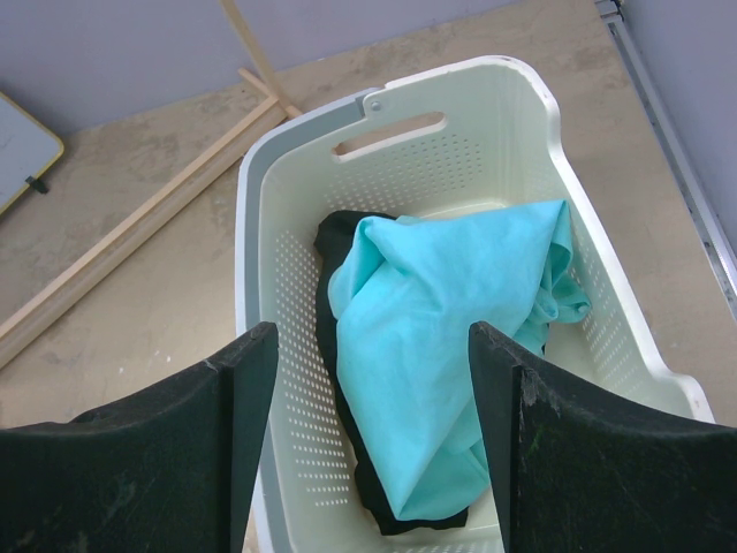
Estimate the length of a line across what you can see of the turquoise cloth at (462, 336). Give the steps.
True span ≈ 23.9 cm
Opposite edges: (452, 220), (476, 498)
Span in the image = √((476 − 452)² + (498 − 220)²) = 279 px
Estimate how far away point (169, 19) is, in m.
0.659
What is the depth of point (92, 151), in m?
0.786
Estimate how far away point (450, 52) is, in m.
0.656
